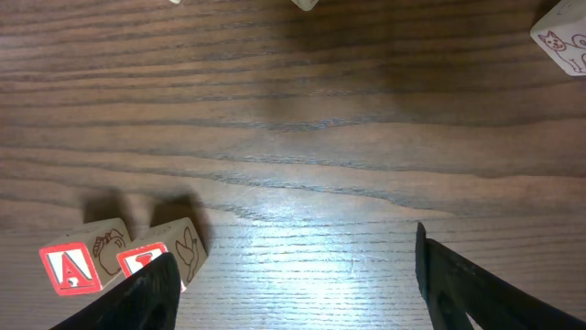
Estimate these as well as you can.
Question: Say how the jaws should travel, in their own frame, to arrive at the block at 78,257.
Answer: 11.3 cm left, 3.9 cm down, 4.9 cm forward.

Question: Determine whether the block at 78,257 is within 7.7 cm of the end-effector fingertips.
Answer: No.

